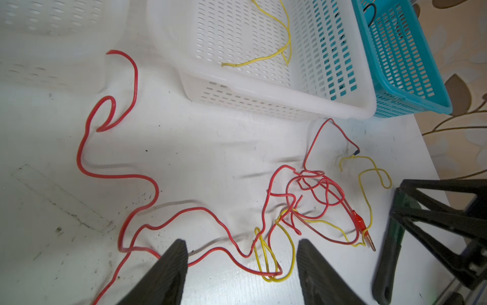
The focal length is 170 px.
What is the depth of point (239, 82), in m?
0.134
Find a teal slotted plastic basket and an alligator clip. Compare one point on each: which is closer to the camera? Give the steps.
Teal slotted plastic basket: at (406, 78), depth ≈ 40.5 cm
Alligator clip: at (359, 219), depth ≈ 29.9 cm
Comparison: 29.9 < 40.5
Closer: alligator clip
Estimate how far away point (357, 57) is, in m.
0.236
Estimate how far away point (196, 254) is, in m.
0.185
